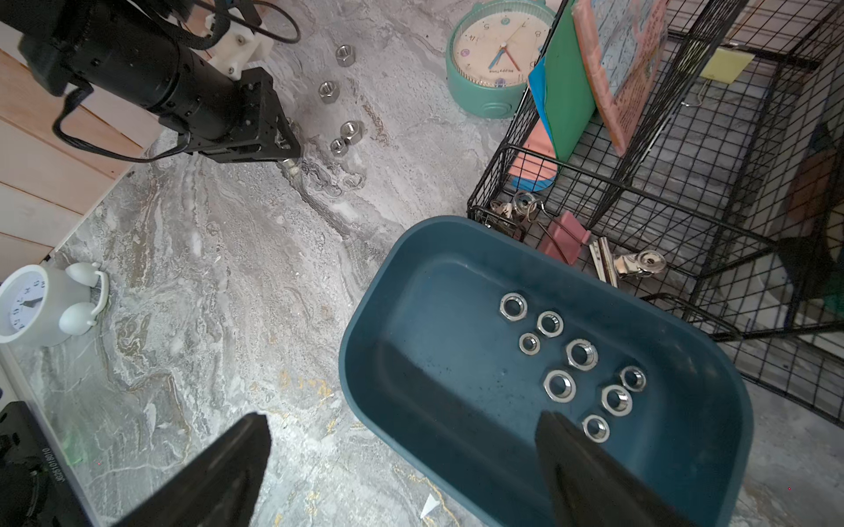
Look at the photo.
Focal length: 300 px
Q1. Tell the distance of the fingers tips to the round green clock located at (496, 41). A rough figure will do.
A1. 38 cm

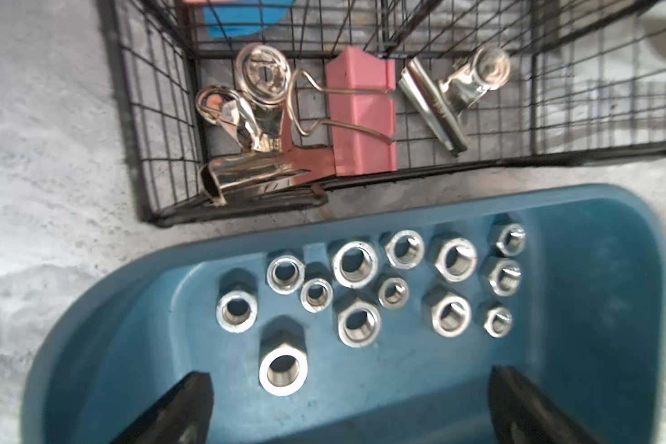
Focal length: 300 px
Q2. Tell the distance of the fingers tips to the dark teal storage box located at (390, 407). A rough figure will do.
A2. 11 cm

